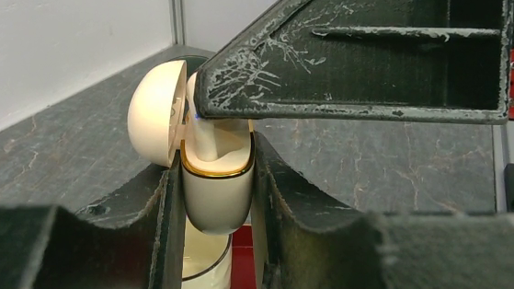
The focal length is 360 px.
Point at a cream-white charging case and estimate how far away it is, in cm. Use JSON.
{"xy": [218, 185], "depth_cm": 10.0}
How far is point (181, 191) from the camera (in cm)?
10.6
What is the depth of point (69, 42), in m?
0.716
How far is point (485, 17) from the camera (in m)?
0.097
